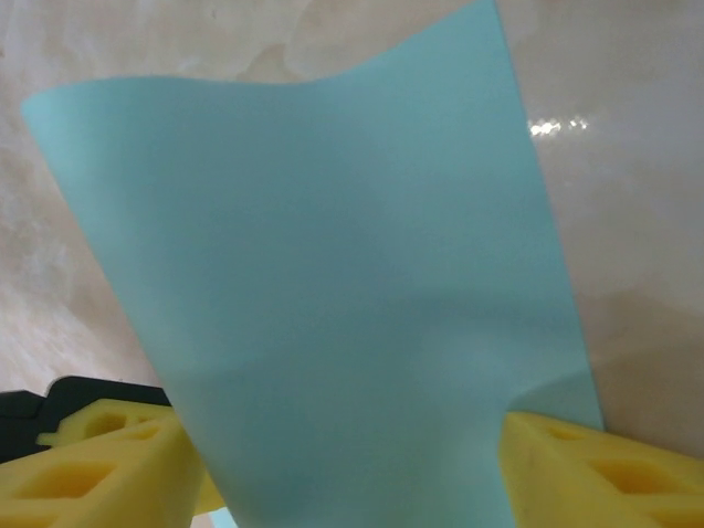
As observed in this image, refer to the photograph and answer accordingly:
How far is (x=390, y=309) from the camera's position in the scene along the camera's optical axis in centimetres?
8.8

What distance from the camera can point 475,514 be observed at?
0.098 metres

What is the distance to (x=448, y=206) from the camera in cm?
8.1

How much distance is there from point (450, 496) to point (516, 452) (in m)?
0.023

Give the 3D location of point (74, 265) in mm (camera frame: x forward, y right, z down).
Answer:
(177, -114, 1)

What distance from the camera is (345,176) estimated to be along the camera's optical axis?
85mm

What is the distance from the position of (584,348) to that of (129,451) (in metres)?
0.081

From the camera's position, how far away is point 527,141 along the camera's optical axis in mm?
73

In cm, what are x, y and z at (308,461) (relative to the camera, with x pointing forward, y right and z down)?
(8.8, -0.9, 4.0)

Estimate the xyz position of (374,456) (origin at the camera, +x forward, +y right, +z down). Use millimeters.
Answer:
(92, 5, 41)

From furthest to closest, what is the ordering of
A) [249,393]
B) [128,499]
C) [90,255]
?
[90,255]
[249,393]
[128,499]

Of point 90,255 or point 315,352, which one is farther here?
point 90,255

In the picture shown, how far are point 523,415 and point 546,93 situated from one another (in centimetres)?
6.0

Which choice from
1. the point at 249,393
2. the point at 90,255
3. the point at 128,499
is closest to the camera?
the point at 128,499

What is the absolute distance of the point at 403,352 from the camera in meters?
0.089

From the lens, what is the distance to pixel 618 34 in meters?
0.063

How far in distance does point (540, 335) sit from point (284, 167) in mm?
58

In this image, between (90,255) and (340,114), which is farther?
(90,255)

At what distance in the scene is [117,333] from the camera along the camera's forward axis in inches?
6.79

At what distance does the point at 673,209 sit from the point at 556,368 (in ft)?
0.110

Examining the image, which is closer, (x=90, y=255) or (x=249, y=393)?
(x=249, y=393)

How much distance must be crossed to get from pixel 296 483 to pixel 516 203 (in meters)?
0.070

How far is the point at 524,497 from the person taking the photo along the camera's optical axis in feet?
0.267
